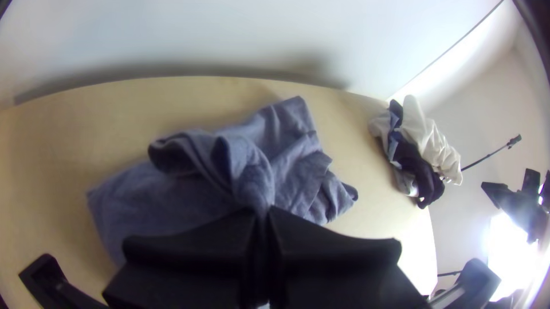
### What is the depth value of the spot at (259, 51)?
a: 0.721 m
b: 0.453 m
b

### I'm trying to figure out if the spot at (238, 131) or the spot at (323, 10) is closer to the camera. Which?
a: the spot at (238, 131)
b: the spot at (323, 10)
a

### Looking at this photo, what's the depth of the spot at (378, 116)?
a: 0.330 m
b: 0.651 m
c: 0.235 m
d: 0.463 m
d

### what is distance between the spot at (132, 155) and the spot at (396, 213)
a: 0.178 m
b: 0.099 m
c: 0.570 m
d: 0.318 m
c

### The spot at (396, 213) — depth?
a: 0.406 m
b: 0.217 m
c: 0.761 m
a

